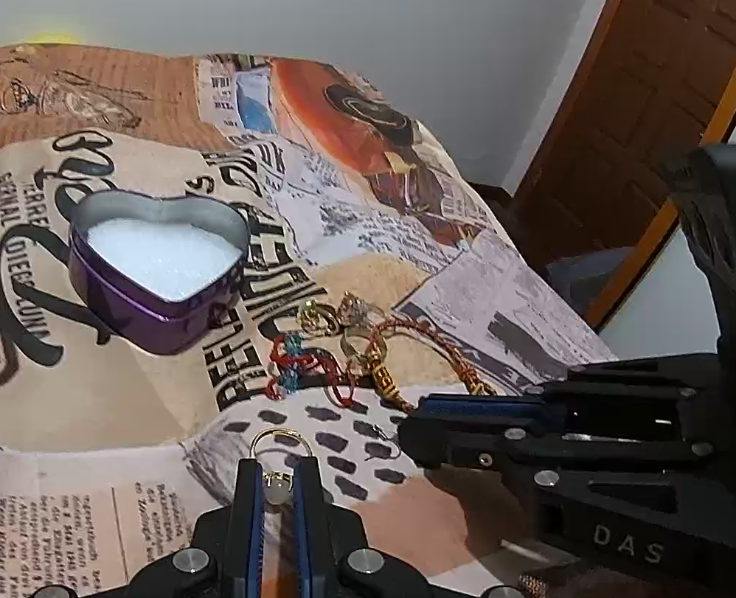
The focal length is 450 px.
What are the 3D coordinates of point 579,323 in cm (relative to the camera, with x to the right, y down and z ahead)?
(22.0, 1.8, 43.3)

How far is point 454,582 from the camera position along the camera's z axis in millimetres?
121

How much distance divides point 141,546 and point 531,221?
232.7cm

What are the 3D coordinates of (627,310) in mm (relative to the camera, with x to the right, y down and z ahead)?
(795, 9, 1216)

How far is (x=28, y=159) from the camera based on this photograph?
0.300 meters

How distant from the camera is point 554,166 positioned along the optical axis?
2.044 metres

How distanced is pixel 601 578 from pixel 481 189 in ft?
7.587

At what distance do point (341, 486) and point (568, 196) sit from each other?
7.146 feet

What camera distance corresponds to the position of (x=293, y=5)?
121.8 centimetres

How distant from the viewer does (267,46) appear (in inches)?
50.49

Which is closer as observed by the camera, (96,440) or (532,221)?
(96,440)

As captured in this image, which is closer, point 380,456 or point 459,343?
point 380,456

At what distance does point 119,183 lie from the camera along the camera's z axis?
0.893 ft

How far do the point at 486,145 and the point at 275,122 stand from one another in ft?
5.554

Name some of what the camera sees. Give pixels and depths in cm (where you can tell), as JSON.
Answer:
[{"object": "gold ring", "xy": [279, 445]}, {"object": "tin", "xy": [157, 266], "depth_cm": 21.6}]

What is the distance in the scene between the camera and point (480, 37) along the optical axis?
1621 mm

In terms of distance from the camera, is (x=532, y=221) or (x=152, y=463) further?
(x=532, y=221)

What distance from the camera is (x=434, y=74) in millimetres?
1669
